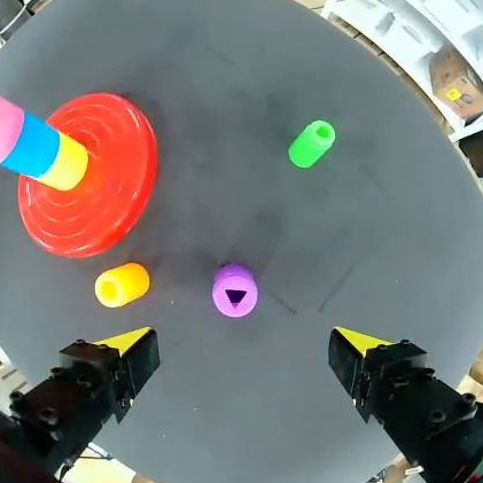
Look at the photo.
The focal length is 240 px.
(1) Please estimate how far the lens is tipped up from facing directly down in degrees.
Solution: 4
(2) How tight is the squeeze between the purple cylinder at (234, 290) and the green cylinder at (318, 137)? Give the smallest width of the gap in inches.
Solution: 4
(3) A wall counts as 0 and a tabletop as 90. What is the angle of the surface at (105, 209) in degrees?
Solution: 86
